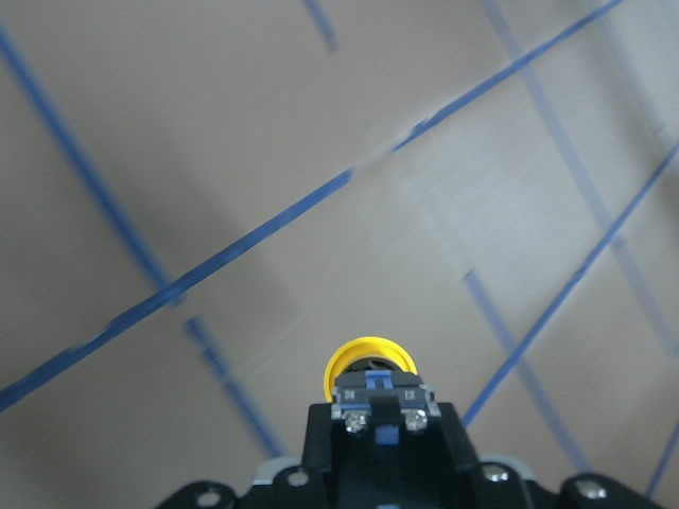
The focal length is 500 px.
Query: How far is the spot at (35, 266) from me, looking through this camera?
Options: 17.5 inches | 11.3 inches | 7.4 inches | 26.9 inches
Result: 11.3 inches
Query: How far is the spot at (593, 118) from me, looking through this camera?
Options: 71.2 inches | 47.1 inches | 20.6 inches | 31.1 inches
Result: 20.6 inches
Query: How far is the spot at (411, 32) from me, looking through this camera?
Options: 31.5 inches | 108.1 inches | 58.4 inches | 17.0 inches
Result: 17.0 inches
